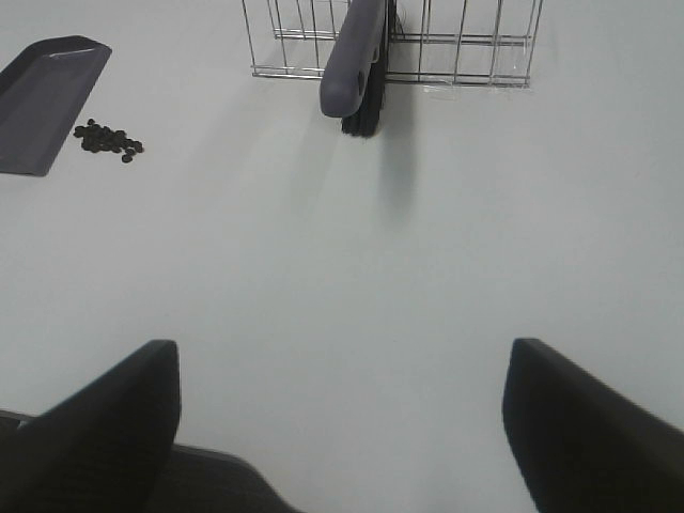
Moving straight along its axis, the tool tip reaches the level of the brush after 0.281 m.
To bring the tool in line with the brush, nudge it right.
